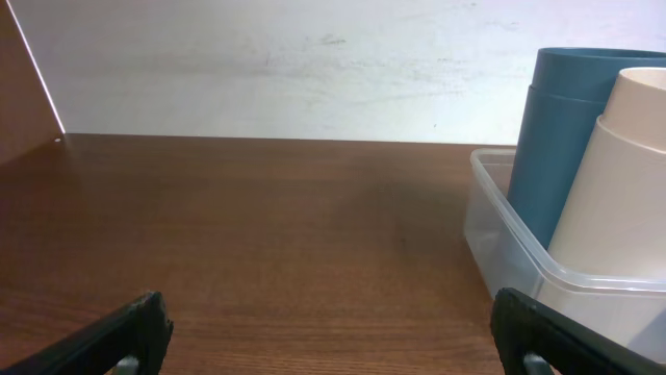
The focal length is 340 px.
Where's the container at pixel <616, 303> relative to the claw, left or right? right
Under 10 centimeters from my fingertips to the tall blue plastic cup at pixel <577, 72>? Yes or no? no
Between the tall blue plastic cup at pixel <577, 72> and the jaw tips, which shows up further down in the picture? the jaw tips
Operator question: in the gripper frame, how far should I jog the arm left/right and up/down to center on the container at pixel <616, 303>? 182 millimeters to the right, 89 millimeters down
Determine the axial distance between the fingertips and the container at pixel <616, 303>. 90 millimeters
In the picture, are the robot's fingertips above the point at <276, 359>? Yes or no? yes
